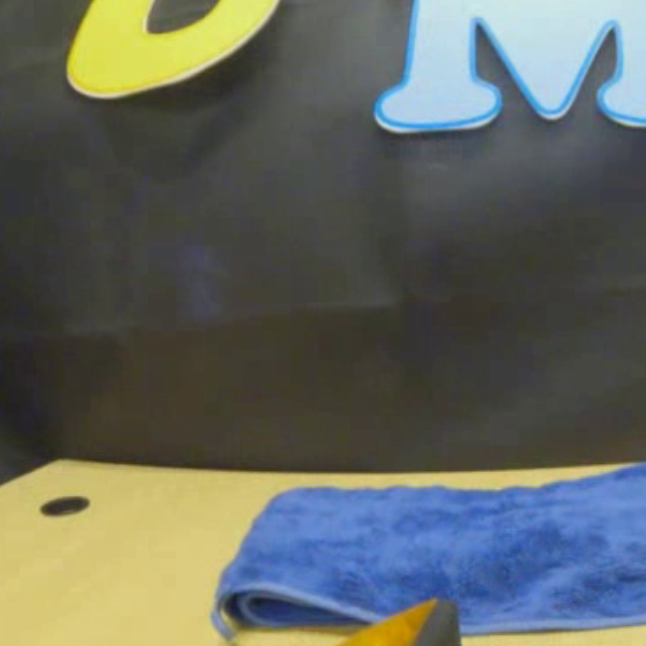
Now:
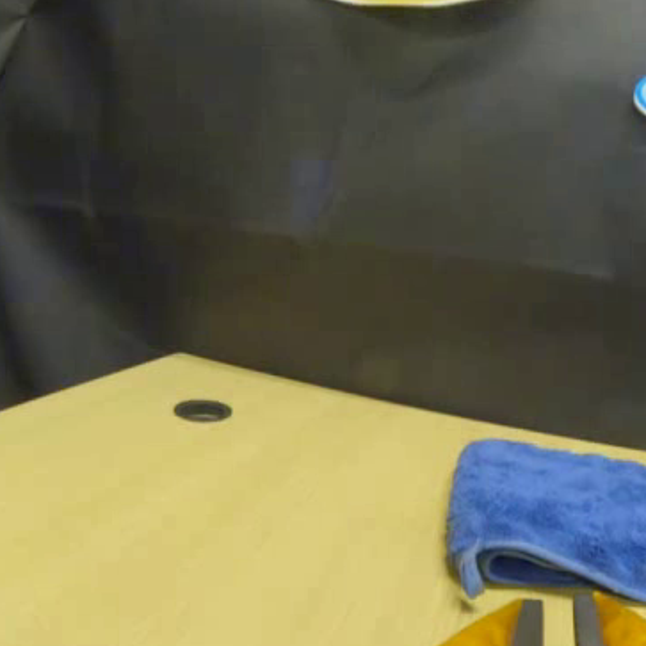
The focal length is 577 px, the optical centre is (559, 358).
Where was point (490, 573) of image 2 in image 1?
[251, 616]
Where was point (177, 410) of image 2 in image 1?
[42, 510]
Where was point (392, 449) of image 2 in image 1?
[222, 515]
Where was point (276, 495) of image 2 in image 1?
[104, 572]
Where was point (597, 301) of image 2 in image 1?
[392, 329]
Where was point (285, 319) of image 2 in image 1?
[129, 409]
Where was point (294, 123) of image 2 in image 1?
[90, 222]
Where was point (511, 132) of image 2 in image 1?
[270, 182]
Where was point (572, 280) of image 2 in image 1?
[361, 313]
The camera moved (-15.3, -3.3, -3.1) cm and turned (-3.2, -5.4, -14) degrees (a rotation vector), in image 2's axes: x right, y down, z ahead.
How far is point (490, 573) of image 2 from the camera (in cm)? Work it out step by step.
Match in image 1: (251, 616)
Lens distortion: too large to triangulate
Estimated depth ~ 34.1 cm
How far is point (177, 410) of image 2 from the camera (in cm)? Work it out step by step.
Match in image 1: (42, 510)
Lens distortion: too large to triangulate
Estimated depth ~ 51.0 cm
